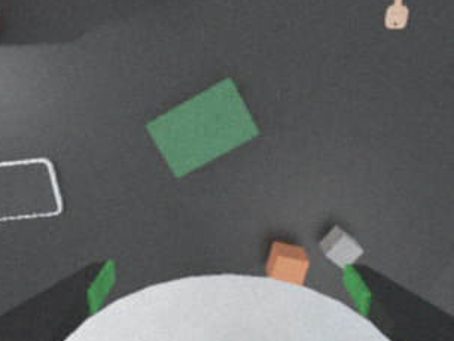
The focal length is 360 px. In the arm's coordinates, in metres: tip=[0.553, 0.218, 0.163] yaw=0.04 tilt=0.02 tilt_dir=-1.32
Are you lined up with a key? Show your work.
Key: pixel (396, 9)
Going straight down, the gripper lands at: (228, 149)
Offset right in the image: about 0.177 m
Offset up in the image: about 0.145 m
Image right, in the arm's axes = (cos(yaw), sin(yaw)) = (cos(0.04), sin(0.04)) = (0.999, 0.040)
Image up, in the arm's axes = (-sin(yaw), cos(yaw)) = (-0.040, 0.999)
Move = offset right * image right + offset up * image up = 0.177 * (0.999, 0.040) + 0.145 * (-0.040, 0.999) = (0.171, 0.152) m
New position = tip + move = (0.553, 0.218) + (0.171, 0.152) = (0.724, 0.370) m
Distance to move = sqrt(0.171^2 + 0.152^2) = 0.229 m
Lined up (within 0.02 m)? 0.229 >= 0.02, so no
